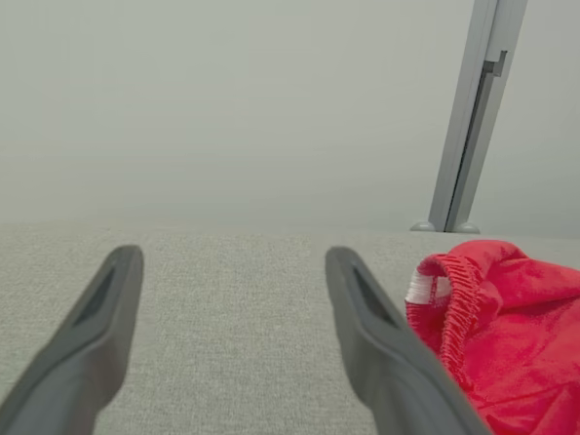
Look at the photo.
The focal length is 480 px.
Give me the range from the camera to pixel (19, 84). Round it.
Close to 69 centimetres.
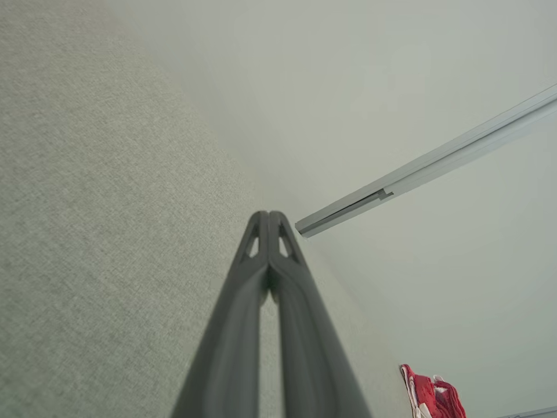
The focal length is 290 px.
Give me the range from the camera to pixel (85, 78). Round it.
Close to 24 centimetres.
